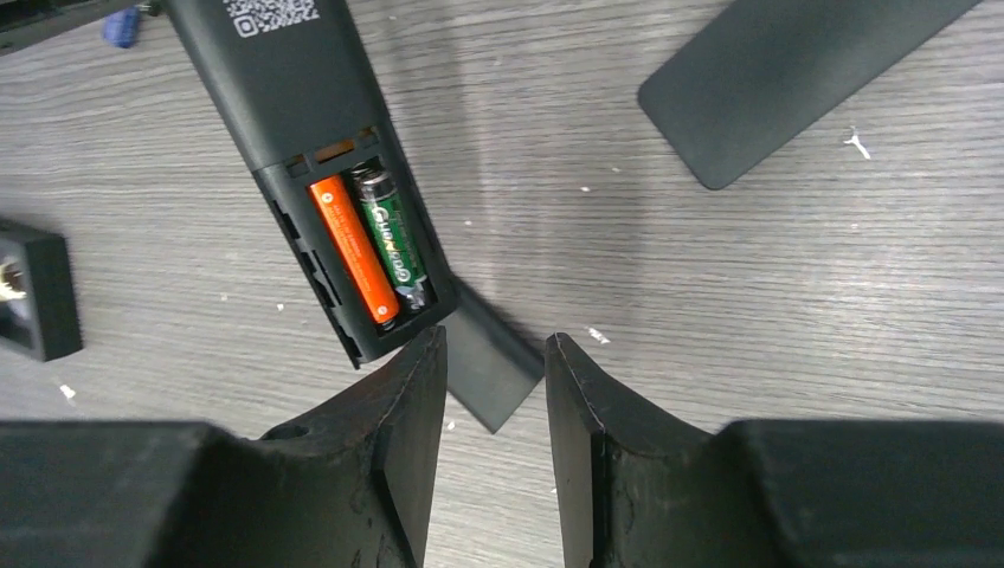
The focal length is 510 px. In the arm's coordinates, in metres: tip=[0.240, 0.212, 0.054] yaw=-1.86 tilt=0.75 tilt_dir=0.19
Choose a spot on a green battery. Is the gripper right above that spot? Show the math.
Green battery: at (371, 178)
Spot straight below the gripper: (540, 307)
Gap right in the image ≈ -0.028 m
Gap up in the image ≈ 0.047 m
Image right, in the arm's axes = (cos(yaw), sin(yaw)) = (cos(-1.86), sin(-1.86)) = (-0.285, -0.958)
Image up, in the arm's axes = (-sin(yaw), cos(yaw)) = (0.958, -0.285)
Move = gap right × image right + gap up × image up = -0.028 × (-0.285, -0.958) + 0.047 × (0.958, -0.285) = (0.053, 0.013) m
Target = tip + move = (0.240, 0.212) + (0.053, 0.013) = (0.293, 0.225) m
Distance to move = √(0.053² + 0.013²) = 0.055 m
Lined up (within 0.02 m)? 0.055 ≥ 0.02, so no
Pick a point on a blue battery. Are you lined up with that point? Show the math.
Blue battery: at (120, 30)
Spot straight below the gripper: (540, 307)
Gap right in the image ≈ -0.185 m
Gap up in the image ≈ 0.105 m
Image right, in the arm's axes = (cos(yaw), sin(yaw)) = (cos(-1.86), sin(-1.86)) = (-0.285, -0.958)
Image up, in the arm's axes = (-sin(yaw), cos(yaw)) = (0.958, -0.285)
Move = gap right × image right + gap up × image up = -0.185 × (-0.285, -0.958) + 0.105 × (0.958, -0.285) = (0.153, 0.147) m
Target = tip + move = (0.240, 0.212) + (0.153, 0.147) = (0.393, 0.359) m
Distance to move = √(0.153² + 0.147²) = 0.212 m
Lined up (within 0.02 m)? 0.212 ≥ 0.02, so no
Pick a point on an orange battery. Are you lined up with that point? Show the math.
Orange battery: at (333, 200)
Spot straight below the gripper: (540, 307)
Gap right in the image ≈ -0.034 m
Gap up in the image ≈ 0.041 m
Image right, in the arm's axes = (cos(yaw), sin(yaw)) = (cos(-1.86), sin(-1.86)) = (-0.285, -0.958)
Image up, in the arm's axes = (-sin(yaw), cos(yaw)) = (0.958, -0.285)
Move = gap right × image right + gap up × image up = -0.034 × (-0.285, -0.958) + 0.041 × (0.958, -0.285) = (0.049, 0.021) m
Target = tip + move = (0.240, 0.212) + (0.049, 0.021) = (0.289, 0.233) m
Distance to move = √(0.049² + 0.021²) = 0.053 m
Lined up (within 0.02 m)? 0.053 ≥ 0.02, so no
